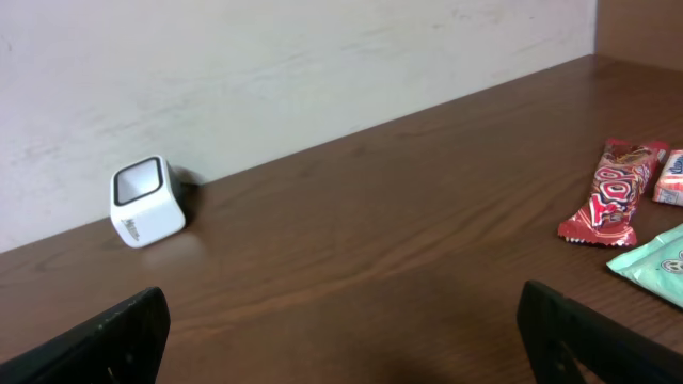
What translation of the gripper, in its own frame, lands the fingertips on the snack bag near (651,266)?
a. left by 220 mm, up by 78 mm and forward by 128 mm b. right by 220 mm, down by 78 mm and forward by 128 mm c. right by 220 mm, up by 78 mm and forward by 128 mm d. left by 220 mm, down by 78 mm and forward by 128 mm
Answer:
b. right by 220 mm, down by 78 mm and forward by 128 mm
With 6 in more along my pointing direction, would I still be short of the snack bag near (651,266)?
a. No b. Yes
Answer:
a. No
